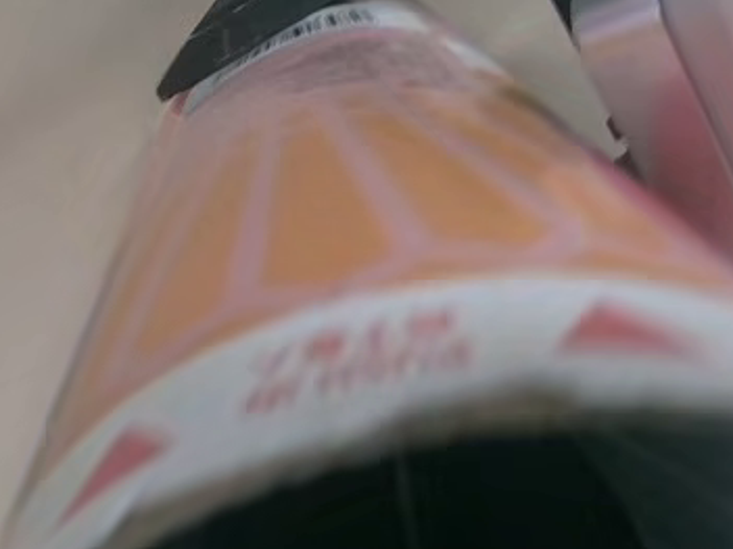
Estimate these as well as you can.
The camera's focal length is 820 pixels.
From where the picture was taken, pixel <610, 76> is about 89 mm away.
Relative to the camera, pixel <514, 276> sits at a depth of 58 mm.
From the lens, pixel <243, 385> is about 55 mm away.
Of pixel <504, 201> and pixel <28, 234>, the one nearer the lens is pixel <504, 201>.
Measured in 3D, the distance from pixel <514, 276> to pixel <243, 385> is 20 mm.
